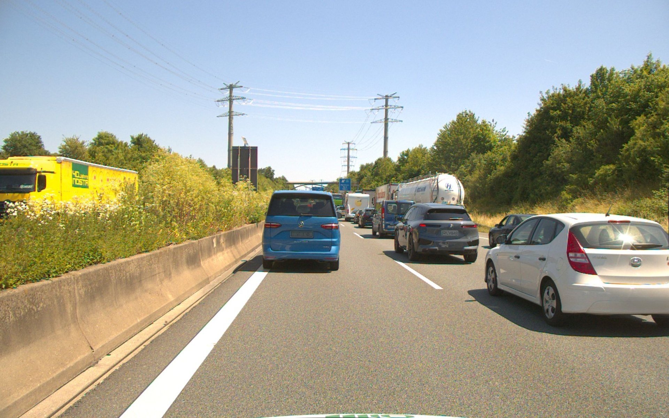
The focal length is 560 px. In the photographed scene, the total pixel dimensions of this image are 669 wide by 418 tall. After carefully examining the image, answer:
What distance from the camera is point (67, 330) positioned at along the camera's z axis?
204 inches

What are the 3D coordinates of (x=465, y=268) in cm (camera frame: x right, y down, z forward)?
(325, 156, 1458)

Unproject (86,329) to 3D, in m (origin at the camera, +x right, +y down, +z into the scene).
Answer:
(-2.53, 1.18, 5.62)

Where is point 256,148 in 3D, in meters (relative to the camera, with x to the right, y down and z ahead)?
(-4.13, -2.68, 27.73)

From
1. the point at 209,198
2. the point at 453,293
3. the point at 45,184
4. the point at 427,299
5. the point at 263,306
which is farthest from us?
the point at 45,184

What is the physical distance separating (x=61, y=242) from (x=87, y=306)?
71cm

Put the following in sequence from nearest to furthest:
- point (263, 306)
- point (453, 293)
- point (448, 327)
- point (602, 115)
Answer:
1. point (448, 327)
2. point (263, 306)
3. point (453, 293)
4. point (602, 115)

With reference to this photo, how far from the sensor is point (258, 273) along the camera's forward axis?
41.7 feet

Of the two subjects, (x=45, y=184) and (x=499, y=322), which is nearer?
(x=499, y=322)

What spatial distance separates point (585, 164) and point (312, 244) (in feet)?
127

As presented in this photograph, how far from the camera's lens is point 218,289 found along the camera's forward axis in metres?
10.4

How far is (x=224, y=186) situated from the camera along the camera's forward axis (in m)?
17.2

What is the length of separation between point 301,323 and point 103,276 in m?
2.49

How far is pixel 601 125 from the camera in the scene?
4628cm

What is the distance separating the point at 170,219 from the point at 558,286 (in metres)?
6.48

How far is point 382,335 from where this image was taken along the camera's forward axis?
6.74 meters

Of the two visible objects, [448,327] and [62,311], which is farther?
[448,327]

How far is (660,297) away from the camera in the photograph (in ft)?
22.6

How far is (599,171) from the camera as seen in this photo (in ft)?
135

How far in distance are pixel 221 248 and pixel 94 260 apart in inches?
297

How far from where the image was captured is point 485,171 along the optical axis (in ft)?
217

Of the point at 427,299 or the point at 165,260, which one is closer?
the point at 165,260

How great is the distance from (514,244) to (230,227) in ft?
28.7
